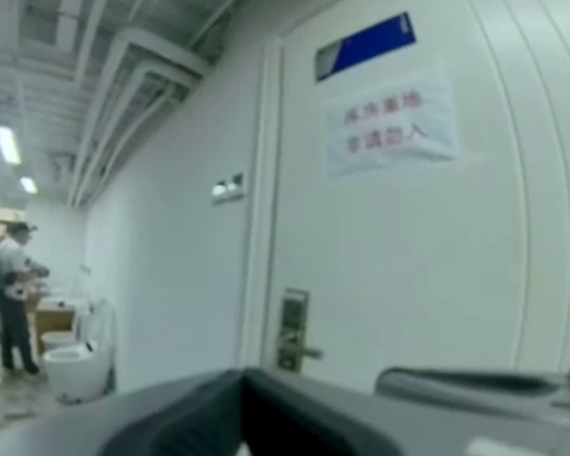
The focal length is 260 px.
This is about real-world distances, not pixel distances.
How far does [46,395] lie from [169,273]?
2069 millimetres

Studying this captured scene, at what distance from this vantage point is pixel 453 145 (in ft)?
1.478

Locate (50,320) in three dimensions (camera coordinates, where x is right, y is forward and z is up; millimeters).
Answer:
(-2837, 2210, -1126)

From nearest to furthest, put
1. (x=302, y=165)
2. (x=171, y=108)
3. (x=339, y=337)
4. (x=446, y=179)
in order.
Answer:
(x=446, y=179) < (x=339, y=337) < (x=302, y=165) < (x=171, y=108)

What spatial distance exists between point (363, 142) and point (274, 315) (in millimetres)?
489

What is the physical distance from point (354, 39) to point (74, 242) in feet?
16.001

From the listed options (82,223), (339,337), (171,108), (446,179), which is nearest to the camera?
(446,179)

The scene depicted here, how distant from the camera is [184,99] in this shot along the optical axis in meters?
1.427

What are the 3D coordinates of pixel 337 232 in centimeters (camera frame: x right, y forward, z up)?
(12.2, 59.2, -0.9)

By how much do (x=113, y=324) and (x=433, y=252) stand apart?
8.561ft

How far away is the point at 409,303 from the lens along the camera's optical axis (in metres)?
0.465

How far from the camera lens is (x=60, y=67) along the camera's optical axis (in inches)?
44.60

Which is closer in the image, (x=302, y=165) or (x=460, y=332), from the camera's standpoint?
(x=460, y=332)

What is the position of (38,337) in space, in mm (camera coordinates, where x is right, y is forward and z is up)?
(-2943, 2060, -1323)

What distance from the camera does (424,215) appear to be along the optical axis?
1.553ft

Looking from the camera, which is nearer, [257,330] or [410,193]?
[410,193]

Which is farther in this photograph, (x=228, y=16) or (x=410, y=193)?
(x=228, y=16)

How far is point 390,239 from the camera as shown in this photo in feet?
1.677

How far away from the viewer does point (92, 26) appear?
828 millimetres

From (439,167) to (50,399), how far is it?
10.052 ft

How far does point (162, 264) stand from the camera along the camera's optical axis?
4.233ft

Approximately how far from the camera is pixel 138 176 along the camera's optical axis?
74.28 inches

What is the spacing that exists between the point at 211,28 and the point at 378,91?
1.141 m
